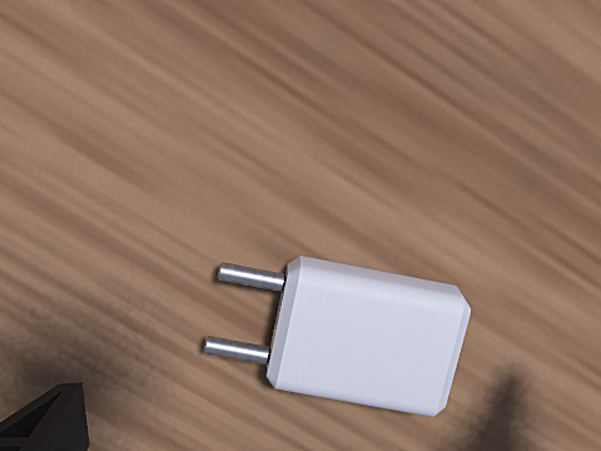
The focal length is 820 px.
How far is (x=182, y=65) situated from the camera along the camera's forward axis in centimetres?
19.0

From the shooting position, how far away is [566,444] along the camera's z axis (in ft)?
0.70

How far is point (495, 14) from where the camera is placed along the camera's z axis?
0.19 m

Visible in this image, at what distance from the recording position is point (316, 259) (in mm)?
197

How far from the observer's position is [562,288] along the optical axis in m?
0.20

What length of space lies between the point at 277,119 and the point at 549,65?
2.56 inches

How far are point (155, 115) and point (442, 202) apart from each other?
0.07 metres

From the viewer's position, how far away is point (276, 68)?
190 millimetres

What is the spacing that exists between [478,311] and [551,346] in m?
0.02

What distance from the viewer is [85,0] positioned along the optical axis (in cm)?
18.6

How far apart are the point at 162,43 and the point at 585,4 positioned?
0.321 ft

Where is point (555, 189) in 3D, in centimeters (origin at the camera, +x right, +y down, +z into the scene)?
(6.2, -0.9, 19.8)

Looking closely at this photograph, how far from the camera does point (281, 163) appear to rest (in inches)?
7.70

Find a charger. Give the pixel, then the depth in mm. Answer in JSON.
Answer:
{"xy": [356, 335], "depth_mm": 190}

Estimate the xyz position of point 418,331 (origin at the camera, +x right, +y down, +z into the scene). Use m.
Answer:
(0.028, 0.025, 0.190)
